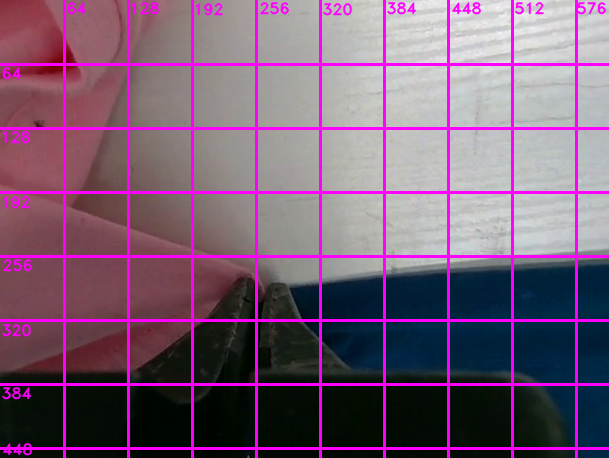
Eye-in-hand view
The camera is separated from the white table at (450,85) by 13.5 centimetres.
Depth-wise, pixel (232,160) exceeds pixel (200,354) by 5.3 centimetres.
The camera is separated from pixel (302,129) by 13.8 centimetres.
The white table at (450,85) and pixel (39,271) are 12.7 centimetres apart.
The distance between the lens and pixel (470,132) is 13.9 centimetres.
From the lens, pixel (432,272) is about 15.2 centimetres away.
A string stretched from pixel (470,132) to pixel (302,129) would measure 4.7 centimetres.
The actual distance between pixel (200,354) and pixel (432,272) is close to 8.7 centimetres.
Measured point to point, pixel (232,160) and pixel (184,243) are 3.0 centimetres apart.
